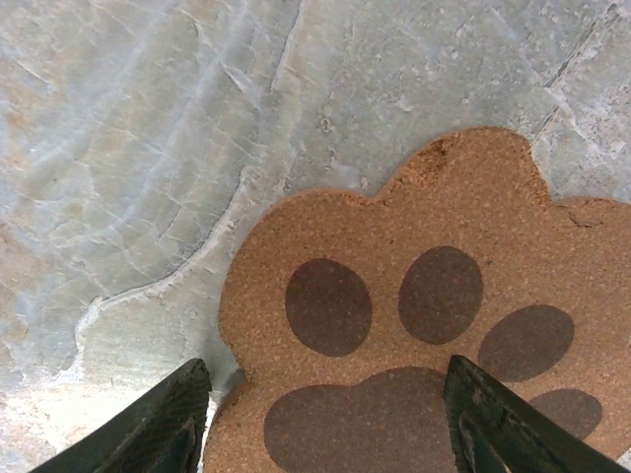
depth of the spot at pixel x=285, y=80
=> 0.083 m.
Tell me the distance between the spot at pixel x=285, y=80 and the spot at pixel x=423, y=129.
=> 0.033 m.
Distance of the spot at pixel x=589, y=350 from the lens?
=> 0.098 m.
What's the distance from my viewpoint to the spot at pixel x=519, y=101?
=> 0.087 m.
